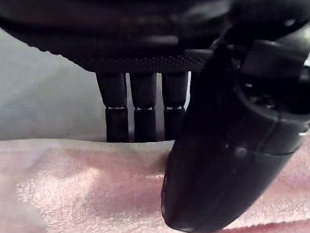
Would the spot at pixel (148, 31) be more than 30 millimetres from the camera in this shot? Reply YES or NO.
=> YES.
distance camera the spot at pixel (115, 137)
=> Estimated at 127 millimetres.
Which of the spot at pixel (96, 60) and the spot at pixel (29, 79) is the camera farther from?
=> The spot at pixel (29, 79) is further away.
How far is the spot at pixel (195, 196) from where the picture was taken?
=> About 72 millimetres.
how far the spot at pixel (195, 196) from the spot at pixel (148, 31)
=> I'd say 56 millimetres.
Camera distance of the spot at pixel (249, 94)?
=> 52 millimetres or so.
Could you check if the spot at pixel (220, 178) is closer to the camera than 33 millimetres? Reply YES or NO.
=> NO.
Straight-line distance, the spot at pixel (115, 137) to the spot at pixel (249, 94)?
=> Looks like 91 millimetres.
